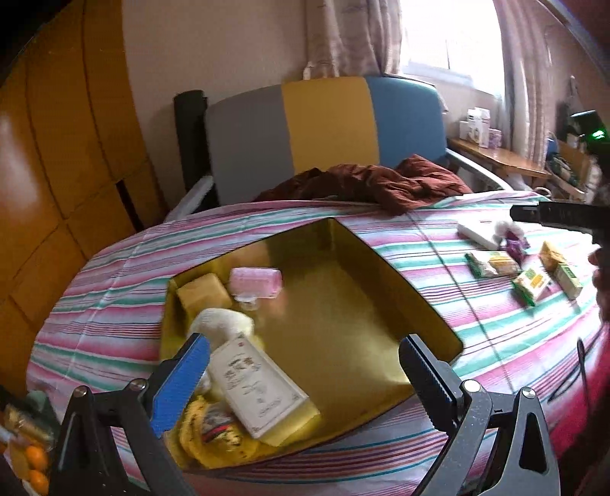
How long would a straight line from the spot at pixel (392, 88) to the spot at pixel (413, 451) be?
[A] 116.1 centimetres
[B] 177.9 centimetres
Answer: [A] 116.1 centimetres
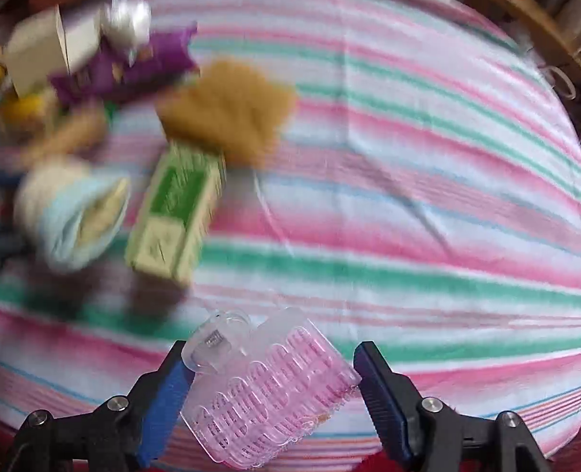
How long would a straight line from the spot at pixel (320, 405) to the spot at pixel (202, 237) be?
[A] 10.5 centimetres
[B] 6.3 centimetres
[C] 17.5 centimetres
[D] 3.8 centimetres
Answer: [A] 10.5 centimetres
